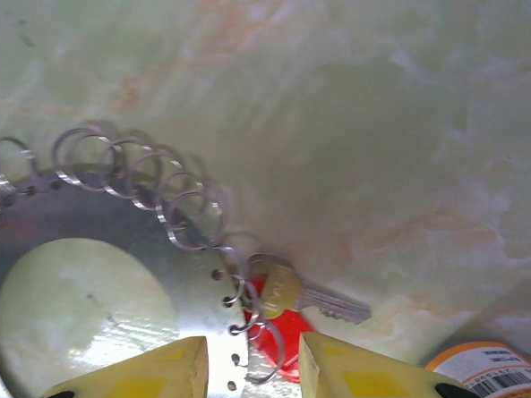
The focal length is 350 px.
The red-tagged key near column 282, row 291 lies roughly 4.9 cm from the fingertips.
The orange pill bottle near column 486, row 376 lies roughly 7.8 cm from the fingertips.
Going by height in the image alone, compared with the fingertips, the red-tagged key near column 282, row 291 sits higher.
